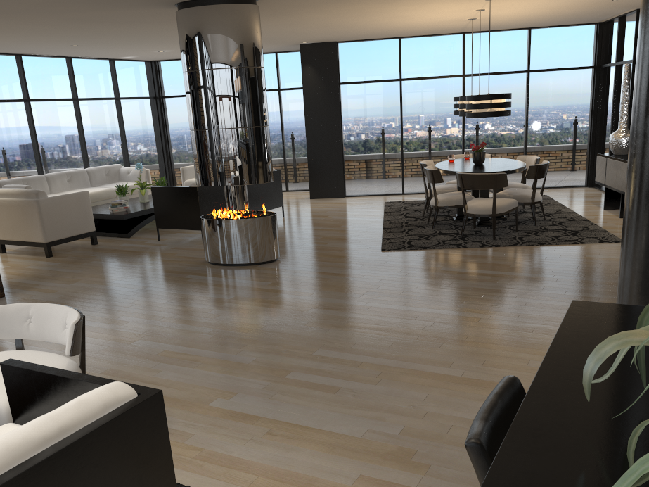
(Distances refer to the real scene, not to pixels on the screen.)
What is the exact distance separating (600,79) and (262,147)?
6941 mm

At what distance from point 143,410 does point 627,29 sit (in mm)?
10010

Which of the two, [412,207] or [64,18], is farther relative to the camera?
[412,207]

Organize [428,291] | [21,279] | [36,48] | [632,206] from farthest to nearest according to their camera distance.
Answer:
[36,48], [21,279], [428,291], [632,206]

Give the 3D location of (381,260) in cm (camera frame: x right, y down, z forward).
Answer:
(63, 19, 681)

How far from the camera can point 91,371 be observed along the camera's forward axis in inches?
166

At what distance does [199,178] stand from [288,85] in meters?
6.35

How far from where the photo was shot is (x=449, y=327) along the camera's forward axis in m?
4.64

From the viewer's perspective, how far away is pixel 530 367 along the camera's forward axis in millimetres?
3845

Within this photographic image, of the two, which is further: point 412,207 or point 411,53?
point 411,53

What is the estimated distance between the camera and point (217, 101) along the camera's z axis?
658cm

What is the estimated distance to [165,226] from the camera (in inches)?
339

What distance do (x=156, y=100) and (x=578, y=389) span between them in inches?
505

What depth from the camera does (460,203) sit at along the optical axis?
8090 millimetres

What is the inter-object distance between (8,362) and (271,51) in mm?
10733

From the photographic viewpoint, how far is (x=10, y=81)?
10239mm

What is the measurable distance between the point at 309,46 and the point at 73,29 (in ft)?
14.6

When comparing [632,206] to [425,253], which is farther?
[425,253]

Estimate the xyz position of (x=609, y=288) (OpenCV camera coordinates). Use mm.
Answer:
(2472, 393, 5333)

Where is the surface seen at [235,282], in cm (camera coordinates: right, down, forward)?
(-90, 40, 628)

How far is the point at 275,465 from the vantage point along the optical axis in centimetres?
292

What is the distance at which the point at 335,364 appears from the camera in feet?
13.4

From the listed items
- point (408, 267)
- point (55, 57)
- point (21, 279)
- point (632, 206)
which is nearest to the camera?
point (632, 206)
